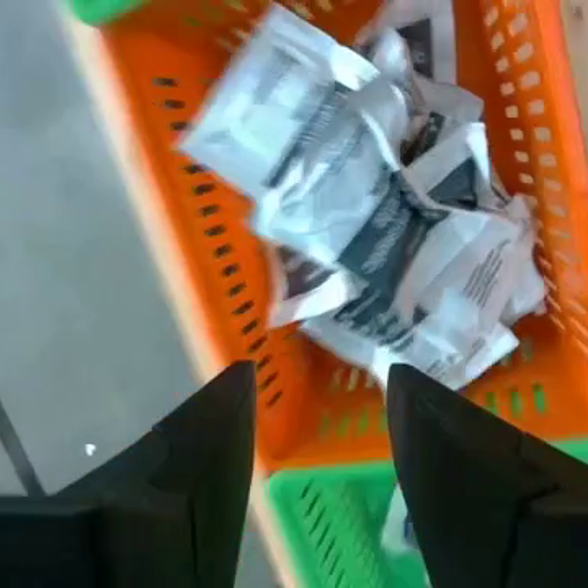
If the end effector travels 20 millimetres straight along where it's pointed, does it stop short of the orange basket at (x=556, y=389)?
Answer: Yes.
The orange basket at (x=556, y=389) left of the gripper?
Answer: No.
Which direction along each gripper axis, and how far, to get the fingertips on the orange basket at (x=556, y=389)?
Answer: Right: 67 millimetres, down: 20 millimetres and forward: 36 millimetres.
